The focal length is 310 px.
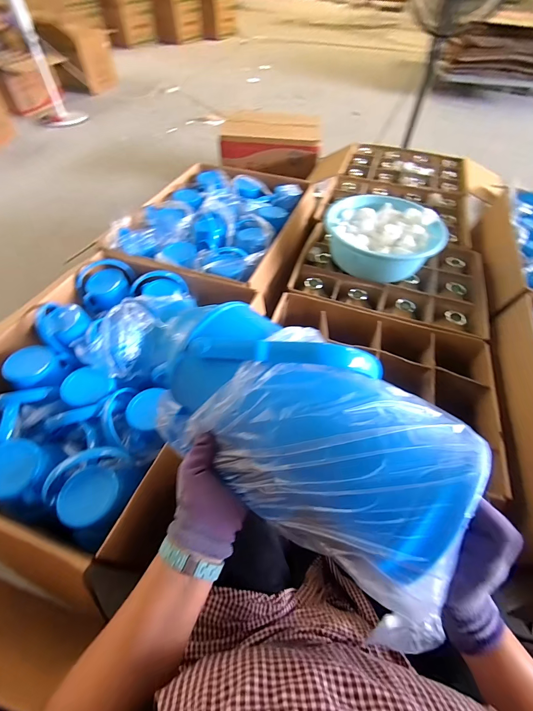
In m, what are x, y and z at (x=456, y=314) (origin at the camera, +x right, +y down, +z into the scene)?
(0.574, -0.124, 0.942)

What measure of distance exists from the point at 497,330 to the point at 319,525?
0.95 metres

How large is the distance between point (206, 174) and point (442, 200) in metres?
1.07

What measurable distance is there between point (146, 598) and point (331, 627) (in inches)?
10.70

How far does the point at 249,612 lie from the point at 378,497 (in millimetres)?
301

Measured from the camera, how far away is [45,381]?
2.360ft

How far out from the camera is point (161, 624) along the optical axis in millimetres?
287

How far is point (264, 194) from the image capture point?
1.28 meters

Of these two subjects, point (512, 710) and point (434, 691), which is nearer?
point (434, 691)

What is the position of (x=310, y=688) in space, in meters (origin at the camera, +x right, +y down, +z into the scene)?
(0.031, 0.237, 0.222)

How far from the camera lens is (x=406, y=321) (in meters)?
0.91

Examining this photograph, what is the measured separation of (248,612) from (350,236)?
3.157 feet

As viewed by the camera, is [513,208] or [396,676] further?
[513,208]

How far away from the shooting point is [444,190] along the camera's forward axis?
146.9cm

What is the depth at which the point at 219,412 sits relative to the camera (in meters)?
0.32

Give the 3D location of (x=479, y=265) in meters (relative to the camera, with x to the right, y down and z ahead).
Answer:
(0.724, -0.305, 1.058)

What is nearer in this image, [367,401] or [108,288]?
[367,401]

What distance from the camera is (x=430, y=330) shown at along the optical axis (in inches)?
34.61

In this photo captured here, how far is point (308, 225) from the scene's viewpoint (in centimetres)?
125.7

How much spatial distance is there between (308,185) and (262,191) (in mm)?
185

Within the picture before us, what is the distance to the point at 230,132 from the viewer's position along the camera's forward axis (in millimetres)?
2232

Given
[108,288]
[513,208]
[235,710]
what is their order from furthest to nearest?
[513,208] → [108,288] → [235,710]

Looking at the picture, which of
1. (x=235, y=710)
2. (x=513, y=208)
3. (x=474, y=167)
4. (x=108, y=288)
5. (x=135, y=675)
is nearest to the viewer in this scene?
(x=235, y=710)
